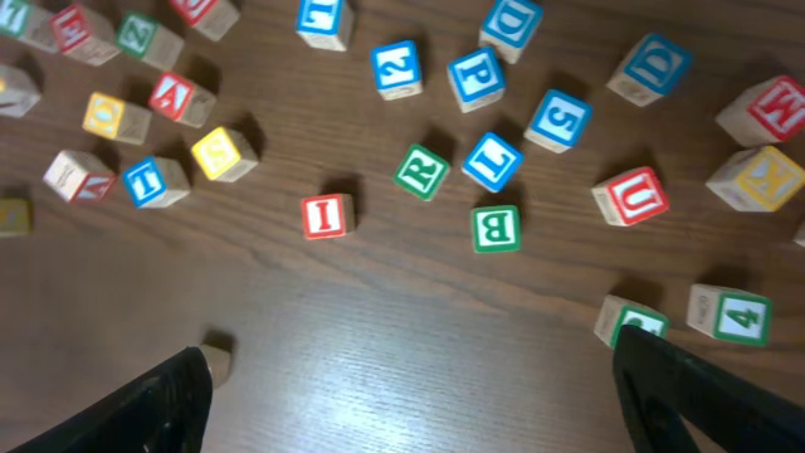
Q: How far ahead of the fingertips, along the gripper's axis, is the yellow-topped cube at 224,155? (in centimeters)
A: 22.2
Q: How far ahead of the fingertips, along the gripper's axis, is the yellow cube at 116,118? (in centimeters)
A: 24.6
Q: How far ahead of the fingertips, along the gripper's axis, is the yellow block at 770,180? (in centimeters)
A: 16.6
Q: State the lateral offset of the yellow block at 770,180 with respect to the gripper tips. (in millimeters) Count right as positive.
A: 226
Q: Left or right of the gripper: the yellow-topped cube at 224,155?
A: left
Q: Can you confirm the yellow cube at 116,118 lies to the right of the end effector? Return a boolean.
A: false
